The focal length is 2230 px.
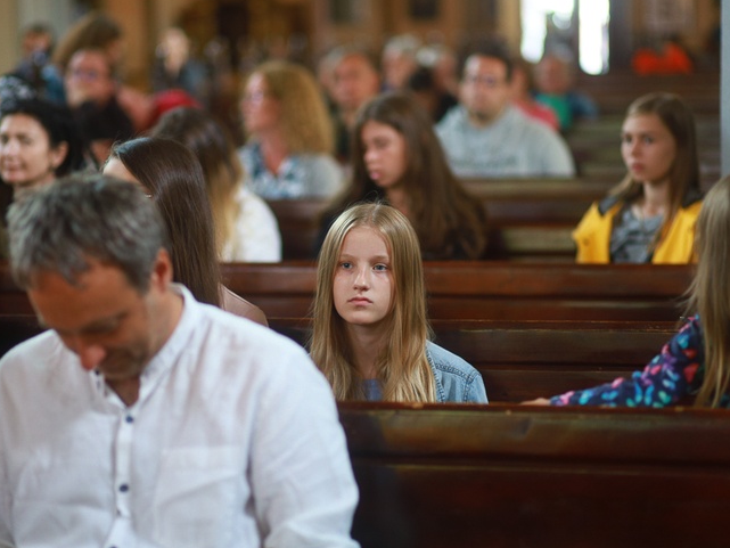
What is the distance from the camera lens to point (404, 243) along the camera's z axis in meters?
5.20

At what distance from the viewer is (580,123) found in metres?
18.7

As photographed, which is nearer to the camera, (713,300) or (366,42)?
(713,300)

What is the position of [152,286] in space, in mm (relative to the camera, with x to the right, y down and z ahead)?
(-325, 19, 3399)

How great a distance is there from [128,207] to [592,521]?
3.47 ft

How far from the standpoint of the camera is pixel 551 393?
5.35 metres

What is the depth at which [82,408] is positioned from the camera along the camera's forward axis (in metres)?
3.64

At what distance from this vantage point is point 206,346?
141 inches

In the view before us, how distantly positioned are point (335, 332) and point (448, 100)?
1186 centimetres

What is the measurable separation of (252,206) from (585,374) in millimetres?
3188

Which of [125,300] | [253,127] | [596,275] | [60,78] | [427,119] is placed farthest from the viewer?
[60,78]

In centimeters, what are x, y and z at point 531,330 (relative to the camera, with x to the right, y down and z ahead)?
(40, 14, 536)

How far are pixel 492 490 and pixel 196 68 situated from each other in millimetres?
19605

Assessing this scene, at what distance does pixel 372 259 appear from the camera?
5178mm

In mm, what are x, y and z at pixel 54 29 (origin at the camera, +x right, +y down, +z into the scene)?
(-3526, -2777, 25284)

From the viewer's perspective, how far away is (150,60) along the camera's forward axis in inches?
1223

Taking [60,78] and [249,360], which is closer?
[249,360]

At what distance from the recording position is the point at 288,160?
442 inches

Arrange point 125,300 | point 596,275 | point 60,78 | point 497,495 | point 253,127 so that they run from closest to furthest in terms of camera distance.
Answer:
point 125,300, point 497,495, point 596,275, point 253,127, point 60,78

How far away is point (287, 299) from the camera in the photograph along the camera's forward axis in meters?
6.87

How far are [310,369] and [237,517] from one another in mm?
262

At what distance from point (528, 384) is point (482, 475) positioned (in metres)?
1.51

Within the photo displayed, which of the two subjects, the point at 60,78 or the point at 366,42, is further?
the point at 366,42
